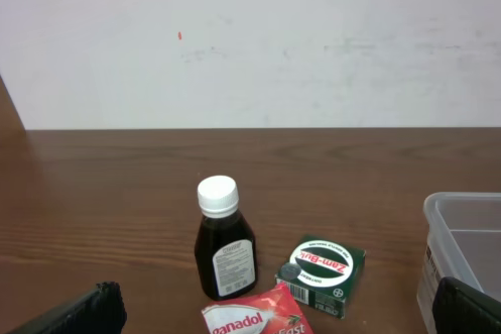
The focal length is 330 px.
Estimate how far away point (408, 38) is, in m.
0.517
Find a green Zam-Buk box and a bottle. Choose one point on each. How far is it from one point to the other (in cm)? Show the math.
Green Zam-Buk box: at (321, 271), depth ≈ 28.2 cm
Bottle: at (224, 246), depth ≈ 25.7 cm
Offset in the image plane ≈ 8.4 cm
Depth offset = 28.2 - 25.7 = 2.5 cm
Distance = √(offset in the image plane² + depth offset²) = √(8.4² + 2.5²) = 8.8 cm
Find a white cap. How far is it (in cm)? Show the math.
Pixel: (218, 194)
Edge pixels: (218, 176), (218, 217)
Size in pixels = 217 - 176 = 41 px
Actual size ≈ 3.3 cm
Distance = focal length × actual size / size in pixels = 330 × 3.3 / 41 = 26.6 cm
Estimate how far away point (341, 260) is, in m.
0.292
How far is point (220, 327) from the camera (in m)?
0.229
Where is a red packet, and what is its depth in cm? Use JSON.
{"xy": [260, 330], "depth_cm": 22.7}
